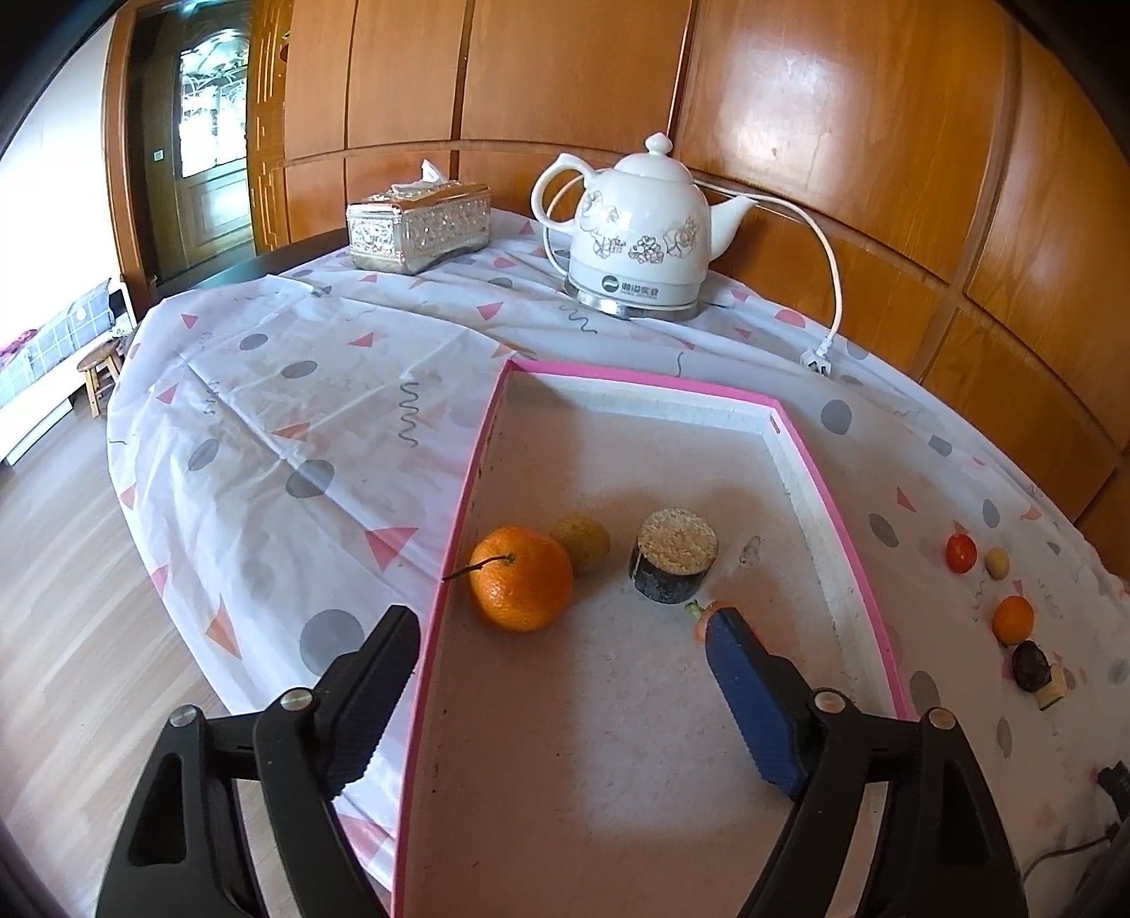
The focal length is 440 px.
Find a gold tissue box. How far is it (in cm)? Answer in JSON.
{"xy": [406, 227], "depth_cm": 41.3}
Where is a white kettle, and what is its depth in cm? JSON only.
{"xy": [645, 231], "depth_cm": 34.6}
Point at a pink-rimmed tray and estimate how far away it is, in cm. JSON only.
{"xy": [583, 770], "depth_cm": 13.2}
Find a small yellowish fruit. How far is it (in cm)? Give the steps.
Position in the image: (583, 537)
Opposite edges: (568, 516), (599, 567)
Apparent size = sqrt((599 - 568)**2 + (567 - 516)**2) = 60 px
True size ~ 2.6 cm
Depth = focal length * true size / apparent size = 440 * 2.6 / 60 = 19.1 cm
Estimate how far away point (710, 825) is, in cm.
11.7
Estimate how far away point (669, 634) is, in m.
0.174
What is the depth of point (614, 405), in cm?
27.6
